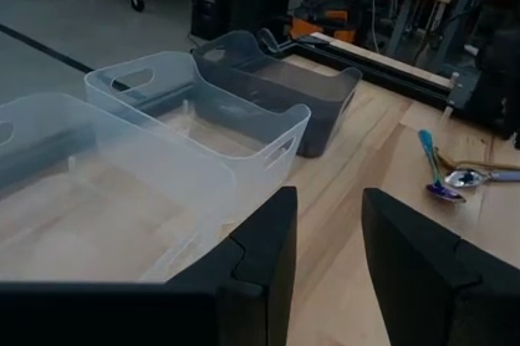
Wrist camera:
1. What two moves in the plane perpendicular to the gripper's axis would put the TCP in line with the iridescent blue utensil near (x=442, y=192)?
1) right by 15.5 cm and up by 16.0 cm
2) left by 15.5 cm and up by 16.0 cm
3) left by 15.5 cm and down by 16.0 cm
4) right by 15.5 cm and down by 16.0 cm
4)
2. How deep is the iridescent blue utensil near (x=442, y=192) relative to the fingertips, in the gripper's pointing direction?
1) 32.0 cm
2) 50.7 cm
1)
